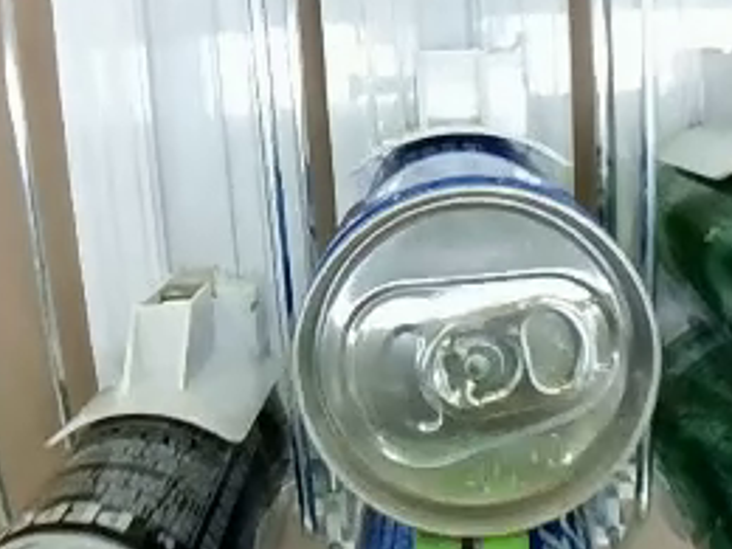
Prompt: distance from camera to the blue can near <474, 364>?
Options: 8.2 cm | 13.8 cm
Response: 13.8 cm

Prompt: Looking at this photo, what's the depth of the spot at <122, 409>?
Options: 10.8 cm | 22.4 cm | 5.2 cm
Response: 22.4 cm

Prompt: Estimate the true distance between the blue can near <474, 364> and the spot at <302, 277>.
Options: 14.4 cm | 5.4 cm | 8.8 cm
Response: 14.4 cm

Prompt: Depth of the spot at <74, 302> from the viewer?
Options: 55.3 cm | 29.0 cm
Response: 29.0 cm

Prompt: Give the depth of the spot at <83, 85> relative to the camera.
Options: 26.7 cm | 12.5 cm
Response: 26.7 cm

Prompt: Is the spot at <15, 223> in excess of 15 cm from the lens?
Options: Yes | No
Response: Yes

